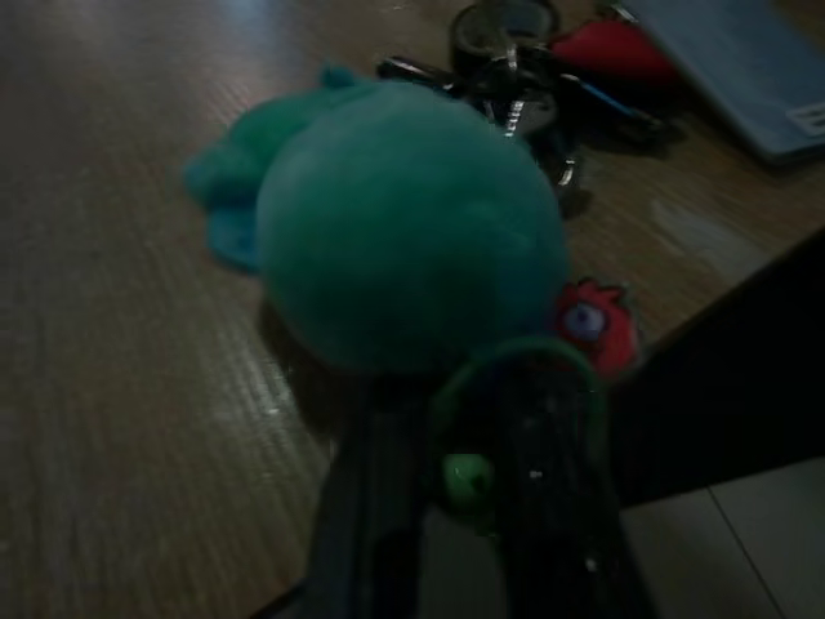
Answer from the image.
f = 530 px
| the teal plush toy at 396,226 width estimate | 6 cm. |
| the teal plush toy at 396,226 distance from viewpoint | 9 cm. |
